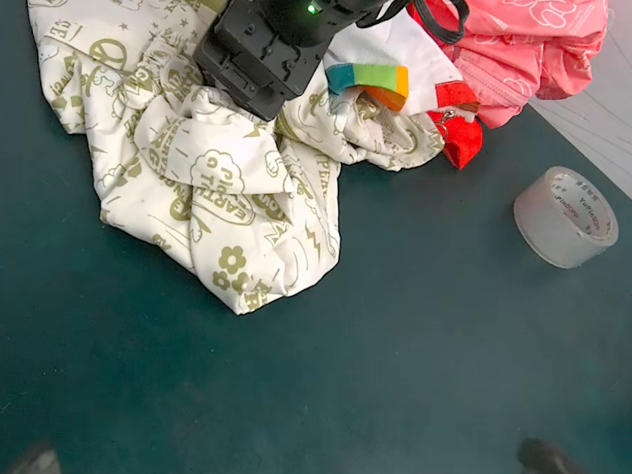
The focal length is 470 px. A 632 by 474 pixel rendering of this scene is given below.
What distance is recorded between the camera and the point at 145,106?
33.5 centimetres

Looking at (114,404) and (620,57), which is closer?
(114,404)

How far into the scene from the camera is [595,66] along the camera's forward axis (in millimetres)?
627

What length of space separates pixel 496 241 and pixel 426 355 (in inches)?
6.66

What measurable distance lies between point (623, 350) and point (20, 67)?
23.68 inches

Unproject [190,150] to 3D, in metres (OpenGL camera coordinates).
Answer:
(-0.083, 0.054, -0.303)

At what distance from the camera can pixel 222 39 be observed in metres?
0.27

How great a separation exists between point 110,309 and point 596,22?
0.48 meters

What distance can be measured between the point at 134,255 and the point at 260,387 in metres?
0.12

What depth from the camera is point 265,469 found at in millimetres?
289

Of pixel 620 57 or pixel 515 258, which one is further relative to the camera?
pixel 620 57

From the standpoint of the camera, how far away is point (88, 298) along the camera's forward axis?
0.947ft

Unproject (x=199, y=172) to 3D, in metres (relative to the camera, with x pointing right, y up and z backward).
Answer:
(-0.077, 0.040, -0.304)

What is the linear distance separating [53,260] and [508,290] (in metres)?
0.39

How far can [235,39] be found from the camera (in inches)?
10.43

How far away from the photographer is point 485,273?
0.46 m

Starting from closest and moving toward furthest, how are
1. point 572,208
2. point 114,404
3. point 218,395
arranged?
point 114,404 → point 218,395 → point 572,208

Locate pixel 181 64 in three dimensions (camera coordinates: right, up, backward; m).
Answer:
(-0.108, 0.129, -0.364)

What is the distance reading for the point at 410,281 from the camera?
415 mm

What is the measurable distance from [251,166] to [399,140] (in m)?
0.18

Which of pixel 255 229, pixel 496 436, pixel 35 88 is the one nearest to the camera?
pixel 255 229

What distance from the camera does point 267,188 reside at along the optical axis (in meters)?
0.32

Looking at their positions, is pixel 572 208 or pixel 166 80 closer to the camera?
pixel 166 80
